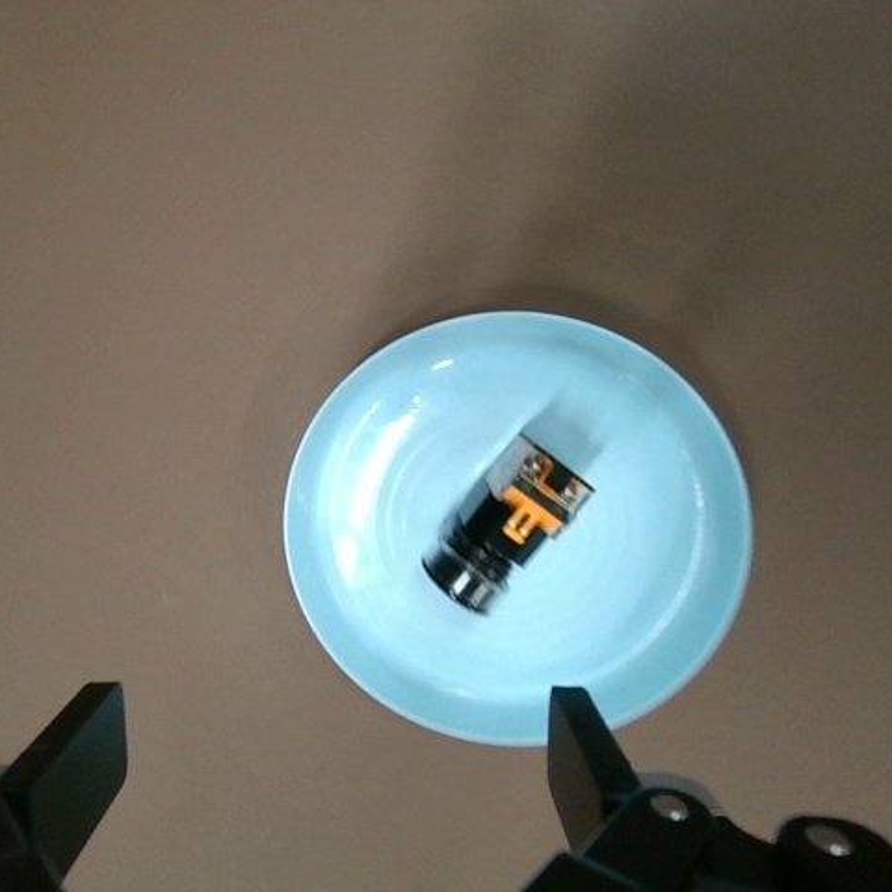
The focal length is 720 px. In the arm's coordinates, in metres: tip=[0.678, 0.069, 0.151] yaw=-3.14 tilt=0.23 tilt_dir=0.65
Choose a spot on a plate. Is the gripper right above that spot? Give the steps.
Plate: pixel (380, 560)
Spot straight below the gripper: (423, 523)
Offset right in the picture ≈ -0.019 m
Offset up in the picture ≈ -0.018 m
Picture right, in the arm's axes = (cos(yaw), sin(yaw)) = (cos(-3.14), sin(-3.14)) = (-1.000, -0.002)
Picture up, in the arm's axes = (-sin(yaw), cos(yaw)) = (0.002, -1.000)
Move = offset right × picture right + offset up × picture up = -0.019 × (-1.000, -0.002) + (-0.018) × (0.002, -1.000) = (0.019, 0.018) m
Goal = tip + move = (0.678, 0.069) + (0.019, 0.018) = (0.697, 0.087) m
Distance to move = √(0.019² + 0.018²) = 0.026 m
Lined up (within 0.02 m)? 0.026 ≥ 0.02, so no
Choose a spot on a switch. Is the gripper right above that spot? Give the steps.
Switch: pixel (511, 528)
Spot straight below the gripper: (423, 523)
Offset right in the picture ≈ 0.037 m
Offset up in the picture ≈ 0.011 m
Picture right, in the arm's axes = (cos(yaw), sin(yaw)) = (cos(-3.14), sin(-3.14)) = (-1.000, -0.002)
Picture up, in the arm's axes = (-sin(yaw), cos(yaw)) = (0.002, -1.000)
Move = offset right × picture right + offset up × picture up = 0.037 × (-1.000, -0.002) + 0.011 × (0.002, -1.000) = (-0.037, -0.011) m
Goal = tip + move = (0.678, 0.069) + (-0.037, -0.011) = (0.641, 0.058) m
Distance to move = √((-0.037)² + (-0.011)²) = 0.039 m
Lined up (within 0.02 m)? 0.039 ≥ 0.02, so no
